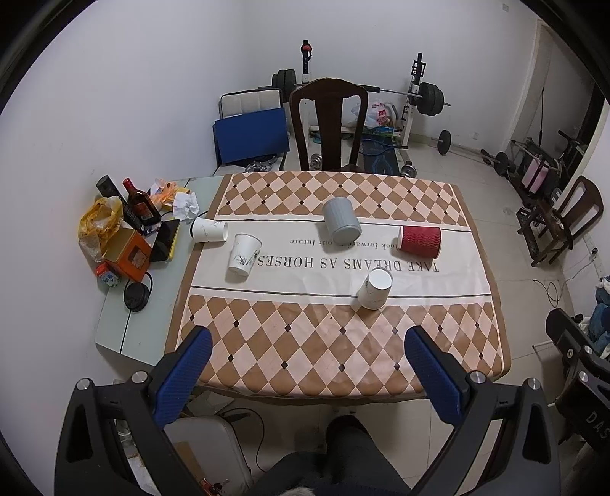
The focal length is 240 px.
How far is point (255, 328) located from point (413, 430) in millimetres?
980

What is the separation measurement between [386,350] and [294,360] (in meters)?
0.193

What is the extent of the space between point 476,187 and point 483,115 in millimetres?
951

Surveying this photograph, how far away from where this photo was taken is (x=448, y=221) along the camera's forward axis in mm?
630

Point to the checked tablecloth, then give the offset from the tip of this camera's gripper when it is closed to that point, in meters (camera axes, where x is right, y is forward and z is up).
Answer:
(305, 343), offset (-0.001, 0.334, -0.141)

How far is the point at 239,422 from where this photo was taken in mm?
890

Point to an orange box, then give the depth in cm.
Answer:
(128, 256), 49.6 cm

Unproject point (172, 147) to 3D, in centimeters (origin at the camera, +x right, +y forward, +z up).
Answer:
(-57.8, 80.6, 48.2)

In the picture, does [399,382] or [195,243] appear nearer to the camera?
[399,382]

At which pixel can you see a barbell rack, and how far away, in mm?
(419, 95), 1462 mm

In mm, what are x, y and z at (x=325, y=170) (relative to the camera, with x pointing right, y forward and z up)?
(106, 1256, 500)

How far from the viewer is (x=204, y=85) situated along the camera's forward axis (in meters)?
0.915

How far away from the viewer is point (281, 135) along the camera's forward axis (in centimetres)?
124.5

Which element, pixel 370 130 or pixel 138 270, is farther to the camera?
pixel 370 130

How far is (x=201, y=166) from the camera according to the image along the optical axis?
1.113 m

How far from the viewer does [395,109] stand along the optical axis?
1.877m

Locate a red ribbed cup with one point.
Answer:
[419, 241]

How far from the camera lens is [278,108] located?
1.150 metres

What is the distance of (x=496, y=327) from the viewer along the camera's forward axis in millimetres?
441

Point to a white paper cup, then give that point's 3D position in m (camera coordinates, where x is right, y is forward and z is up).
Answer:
[374, 288], at (0.134, 0.439, -0.058)

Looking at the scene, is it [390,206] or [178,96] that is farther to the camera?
[178,96]

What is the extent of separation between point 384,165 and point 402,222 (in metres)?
1.267

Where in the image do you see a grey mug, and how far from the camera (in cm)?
(341,226), 53.5 cm
